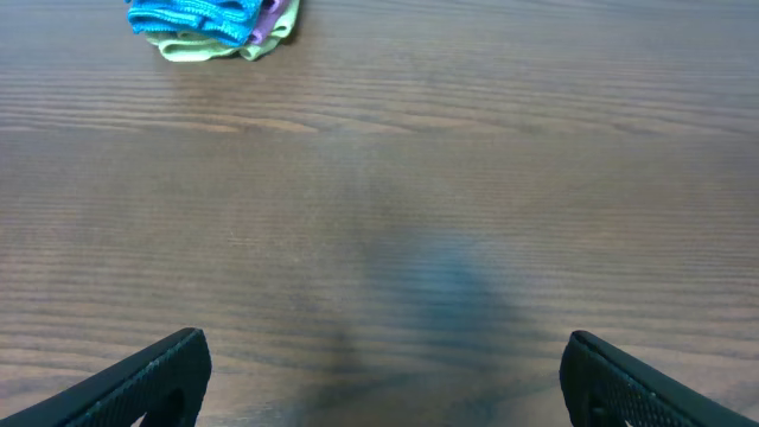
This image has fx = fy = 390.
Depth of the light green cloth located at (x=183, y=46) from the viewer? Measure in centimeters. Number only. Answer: 34.4
